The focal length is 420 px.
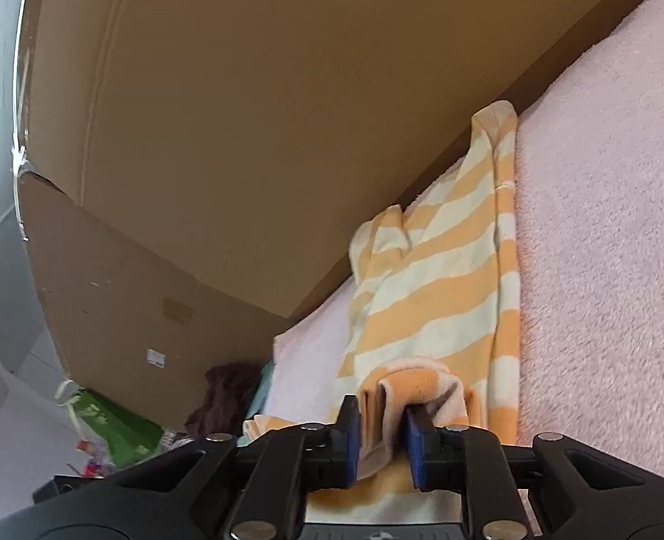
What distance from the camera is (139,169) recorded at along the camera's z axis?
0.46m

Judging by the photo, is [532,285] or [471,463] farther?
[532,285]

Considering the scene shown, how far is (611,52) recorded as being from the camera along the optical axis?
0.711 feet

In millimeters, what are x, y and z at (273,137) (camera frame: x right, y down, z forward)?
(-58, -128, 397)

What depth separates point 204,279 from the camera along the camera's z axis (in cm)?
58.9

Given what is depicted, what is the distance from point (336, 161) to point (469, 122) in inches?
5.18

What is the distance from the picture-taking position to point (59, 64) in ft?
1.21

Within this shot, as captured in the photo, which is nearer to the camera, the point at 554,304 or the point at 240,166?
the point at 554,304

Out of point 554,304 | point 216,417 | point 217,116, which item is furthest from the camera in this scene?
point 216,417

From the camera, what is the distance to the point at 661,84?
15.8cm

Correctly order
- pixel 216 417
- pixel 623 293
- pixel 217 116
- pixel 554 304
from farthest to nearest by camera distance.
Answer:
1. pixel 216 417
2. pixel 217 116
3. pixel 554 304
4. pixel 623 293

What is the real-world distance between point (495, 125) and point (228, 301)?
0.49 m

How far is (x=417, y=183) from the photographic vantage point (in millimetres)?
407

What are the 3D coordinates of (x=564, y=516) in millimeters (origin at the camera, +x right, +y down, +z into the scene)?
(39, 42, 56)

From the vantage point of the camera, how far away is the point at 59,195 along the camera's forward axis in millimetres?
562

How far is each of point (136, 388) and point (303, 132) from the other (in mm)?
966

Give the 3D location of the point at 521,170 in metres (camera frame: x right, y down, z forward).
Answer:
(0.125, -0.069, 0.262)

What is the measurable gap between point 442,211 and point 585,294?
155mm

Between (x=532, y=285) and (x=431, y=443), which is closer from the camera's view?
(x=431, y=443)

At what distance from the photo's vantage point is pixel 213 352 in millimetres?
802

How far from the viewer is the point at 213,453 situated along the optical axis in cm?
8.0

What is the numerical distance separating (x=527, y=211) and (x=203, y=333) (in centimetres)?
64.9

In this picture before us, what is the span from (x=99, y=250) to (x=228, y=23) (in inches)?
18.78
